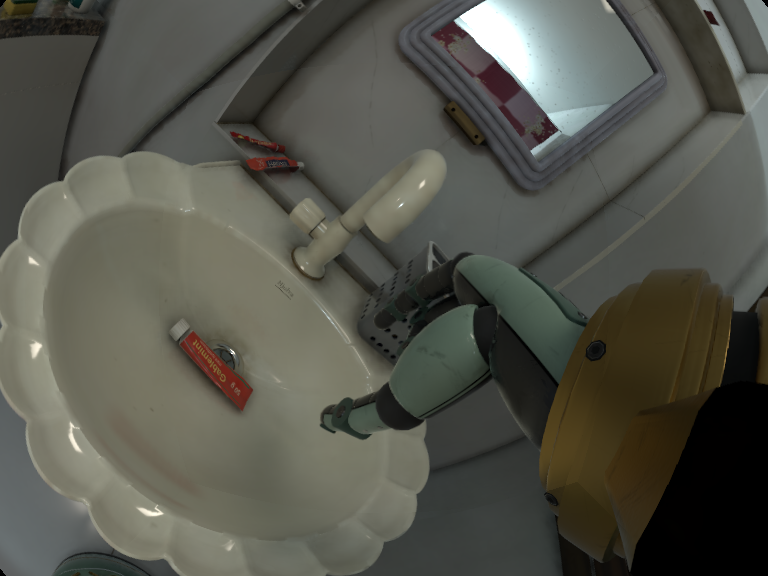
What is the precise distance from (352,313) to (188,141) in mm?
405

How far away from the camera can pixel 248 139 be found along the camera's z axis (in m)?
0.387

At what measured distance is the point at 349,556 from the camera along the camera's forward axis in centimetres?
16.9

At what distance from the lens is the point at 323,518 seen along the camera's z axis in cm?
19.5

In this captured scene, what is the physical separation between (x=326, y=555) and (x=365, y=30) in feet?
2.222

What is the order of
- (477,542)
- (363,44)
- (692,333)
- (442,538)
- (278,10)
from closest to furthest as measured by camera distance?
(692,333)
(278,10)
(363,44)
(477,542)
(442,538)

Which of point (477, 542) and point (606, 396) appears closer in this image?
point (606, 396)

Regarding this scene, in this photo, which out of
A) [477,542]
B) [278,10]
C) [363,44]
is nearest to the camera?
[278,10]

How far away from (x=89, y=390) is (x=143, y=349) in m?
0.120

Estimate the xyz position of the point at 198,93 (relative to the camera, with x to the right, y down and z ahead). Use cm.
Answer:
(-30.1, -31.6, 32.0)

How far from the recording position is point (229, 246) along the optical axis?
0.309m

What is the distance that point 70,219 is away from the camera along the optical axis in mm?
135

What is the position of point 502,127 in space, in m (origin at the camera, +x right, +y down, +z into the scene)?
(0.189, -0.256, 0.381)

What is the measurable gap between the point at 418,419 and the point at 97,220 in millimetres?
308

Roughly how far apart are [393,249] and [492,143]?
263mm

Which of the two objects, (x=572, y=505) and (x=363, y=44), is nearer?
(x=572, y=505)

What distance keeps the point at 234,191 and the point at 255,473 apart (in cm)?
34.7

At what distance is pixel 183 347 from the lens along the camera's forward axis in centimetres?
28.5

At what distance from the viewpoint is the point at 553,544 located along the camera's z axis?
339 millimetres

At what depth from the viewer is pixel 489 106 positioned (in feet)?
1.200

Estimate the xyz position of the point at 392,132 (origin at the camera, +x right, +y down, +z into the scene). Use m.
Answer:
(0.014, -0.261, 0.432)

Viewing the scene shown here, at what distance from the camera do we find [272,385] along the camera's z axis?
366 mm
